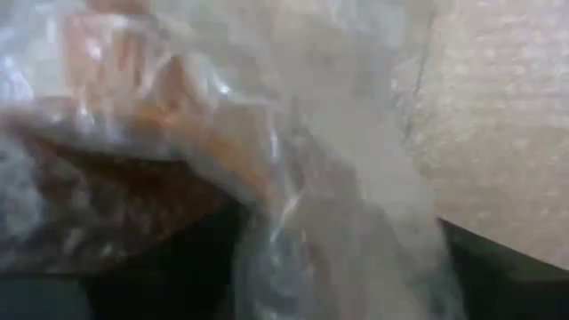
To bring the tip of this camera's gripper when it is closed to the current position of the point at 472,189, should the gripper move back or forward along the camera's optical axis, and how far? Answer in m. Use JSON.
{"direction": "forward", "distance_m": 0.042}

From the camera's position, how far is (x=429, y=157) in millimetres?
152

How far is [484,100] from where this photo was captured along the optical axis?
152mm

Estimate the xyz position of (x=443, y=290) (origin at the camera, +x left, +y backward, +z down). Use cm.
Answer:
(-4.1, -7.4, 3.4)

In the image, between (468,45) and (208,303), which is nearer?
(208,303)

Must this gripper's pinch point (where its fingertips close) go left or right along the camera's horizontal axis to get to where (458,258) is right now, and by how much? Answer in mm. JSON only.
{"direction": "right", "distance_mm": 31}

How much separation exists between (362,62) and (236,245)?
4.84 inches

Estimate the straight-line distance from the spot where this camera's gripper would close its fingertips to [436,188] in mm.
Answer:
81

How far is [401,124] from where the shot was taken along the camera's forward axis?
0.15 meters

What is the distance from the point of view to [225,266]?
87 millimetres

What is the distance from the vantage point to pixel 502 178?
0.15 meters

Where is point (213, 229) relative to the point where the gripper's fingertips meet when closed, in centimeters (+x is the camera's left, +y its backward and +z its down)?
(3.0, 2.9, 0.0)

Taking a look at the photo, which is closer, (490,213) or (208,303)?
(208,303)

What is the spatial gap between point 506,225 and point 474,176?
3.1cm

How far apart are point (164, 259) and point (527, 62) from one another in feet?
0.64

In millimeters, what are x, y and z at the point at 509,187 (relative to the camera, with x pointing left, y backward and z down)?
(-119, -151, 14)

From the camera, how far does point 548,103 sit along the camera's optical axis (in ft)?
0.50

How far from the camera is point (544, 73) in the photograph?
0.15 meters

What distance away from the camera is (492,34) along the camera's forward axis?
15.3cm

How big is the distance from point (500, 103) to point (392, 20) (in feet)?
0.24

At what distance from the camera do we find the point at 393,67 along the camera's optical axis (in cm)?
15.4

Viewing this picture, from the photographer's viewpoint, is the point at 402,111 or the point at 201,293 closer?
the point at 201,293

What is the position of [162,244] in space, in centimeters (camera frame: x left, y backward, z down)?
(2.9, -6.9, 2.0)

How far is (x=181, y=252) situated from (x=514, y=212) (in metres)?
0.17

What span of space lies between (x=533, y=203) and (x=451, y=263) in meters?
0.12
